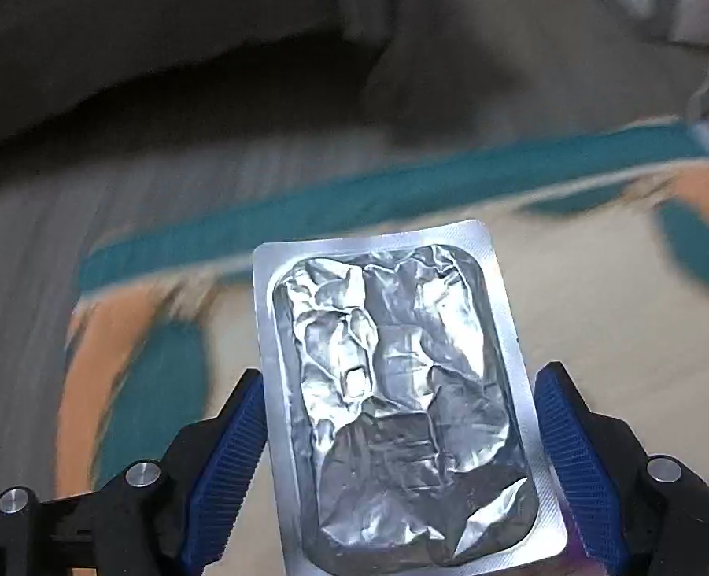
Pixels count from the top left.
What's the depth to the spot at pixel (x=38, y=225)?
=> 0.732 m
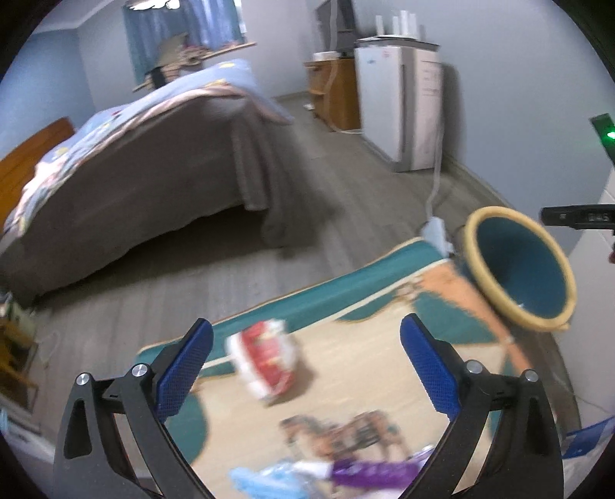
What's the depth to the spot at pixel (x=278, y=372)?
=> 0.235 m
